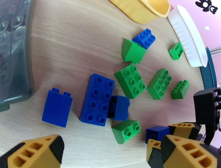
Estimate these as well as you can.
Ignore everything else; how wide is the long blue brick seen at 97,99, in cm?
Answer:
The span of the long blue brick seen at 97,99 from edge to edge is 3.3 centimetres.
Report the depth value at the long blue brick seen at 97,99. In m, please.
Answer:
The long blue brick seen at 97,99 appears at a camera distance of 0.145 metres.
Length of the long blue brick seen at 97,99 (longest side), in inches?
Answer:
The maximum extent of the long blue brick seen at 97,99 is roughly 2.5 inches.
